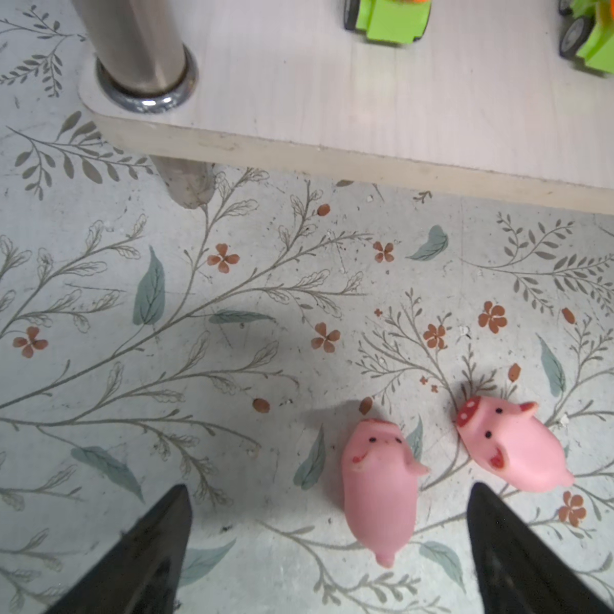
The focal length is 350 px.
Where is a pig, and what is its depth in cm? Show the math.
Location: (513, 446)
Opposite edges: (480, 465), (546, 427)
Size in the image = √((546 - 480)² + (465 - 427)²) = 76 px
True size ≈ 3.3 cm
Distance from the camera = focal length · true size / size in the image = 350 · 3.3 / 76 = 15.2 cm
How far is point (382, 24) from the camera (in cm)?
12.0
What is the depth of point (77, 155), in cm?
16.9
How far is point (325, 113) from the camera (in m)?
0.12
